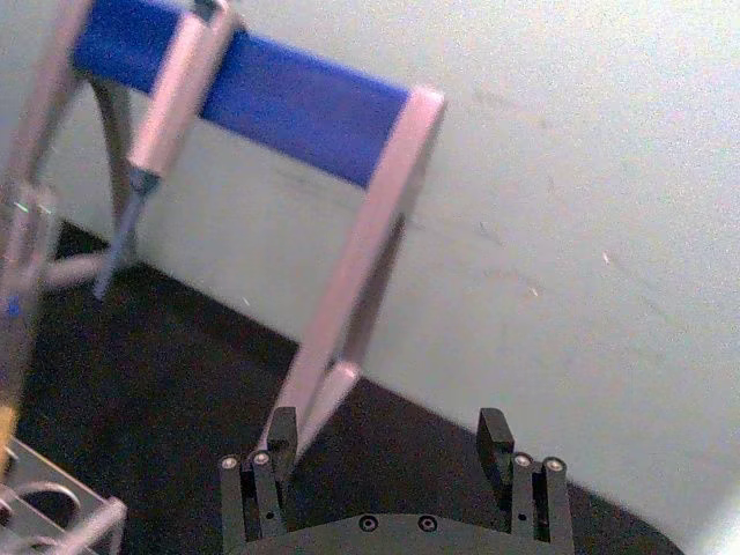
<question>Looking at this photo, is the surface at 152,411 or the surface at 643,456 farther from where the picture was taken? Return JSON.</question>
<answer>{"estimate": "surface at 643,456"}</answer>
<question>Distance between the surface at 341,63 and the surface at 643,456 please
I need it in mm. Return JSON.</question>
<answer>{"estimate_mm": 446}</answer>
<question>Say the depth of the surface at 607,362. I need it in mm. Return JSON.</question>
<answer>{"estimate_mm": 399}</answer>
